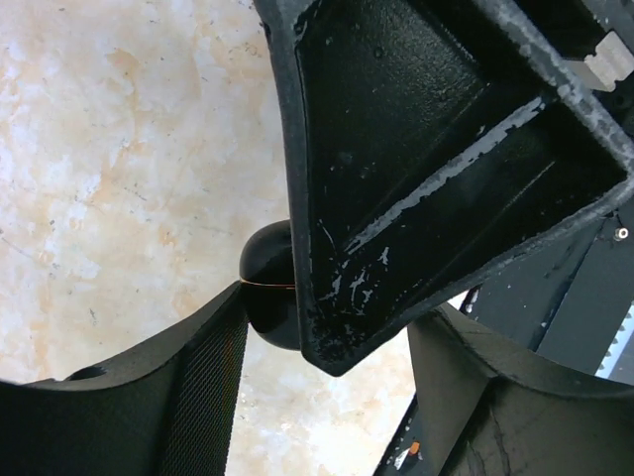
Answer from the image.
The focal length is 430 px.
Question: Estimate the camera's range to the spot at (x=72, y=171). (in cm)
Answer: Approximately 27.8 centimetres.

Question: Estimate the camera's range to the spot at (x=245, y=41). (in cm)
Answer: Approximately 27.7 centimetres.

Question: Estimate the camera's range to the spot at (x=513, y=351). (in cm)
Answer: Approximately 8.8 centimetres.

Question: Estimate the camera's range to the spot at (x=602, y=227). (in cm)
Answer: Approximately 30.5 centimetres.

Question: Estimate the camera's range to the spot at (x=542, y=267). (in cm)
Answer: Approximately 30.8 centimetres.

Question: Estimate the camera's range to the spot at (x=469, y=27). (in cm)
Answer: Approximately 6.4 centimetres.

